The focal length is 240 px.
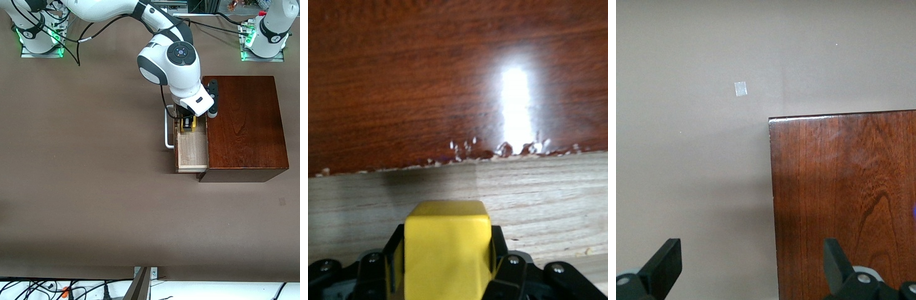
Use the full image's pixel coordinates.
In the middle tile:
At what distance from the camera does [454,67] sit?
103 mm

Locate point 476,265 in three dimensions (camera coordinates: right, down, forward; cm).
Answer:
(1.0, 6.4, 13.2)

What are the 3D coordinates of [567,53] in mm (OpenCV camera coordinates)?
(48, -42, 103)

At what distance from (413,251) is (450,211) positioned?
0.031 meters

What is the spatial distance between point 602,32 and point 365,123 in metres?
0.110

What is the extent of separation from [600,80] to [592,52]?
0.043 feet

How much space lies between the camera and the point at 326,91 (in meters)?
0.102

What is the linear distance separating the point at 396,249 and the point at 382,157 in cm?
6.1

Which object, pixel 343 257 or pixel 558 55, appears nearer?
pixel 558 55

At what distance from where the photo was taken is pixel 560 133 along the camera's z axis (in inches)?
3.99

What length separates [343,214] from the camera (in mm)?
184

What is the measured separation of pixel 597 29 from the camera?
0.341 feet

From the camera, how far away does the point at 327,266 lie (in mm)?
111

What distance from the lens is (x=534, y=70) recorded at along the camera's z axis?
103 millimetres

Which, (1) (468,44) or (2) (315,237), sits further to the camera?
(2) (315,237)

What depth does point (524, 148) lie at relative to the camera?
101mm

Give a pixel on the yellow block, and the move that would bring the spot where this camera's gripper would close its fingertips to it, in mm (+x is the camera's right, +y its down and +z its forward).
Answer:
(447,251), offset (-1, -5, -31)
